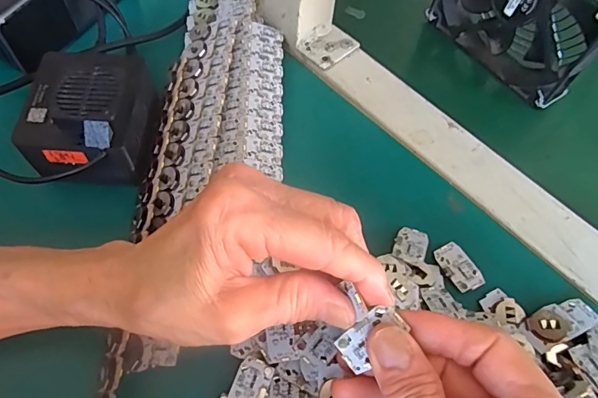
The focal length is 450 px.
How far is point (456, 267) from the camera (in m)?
0.263
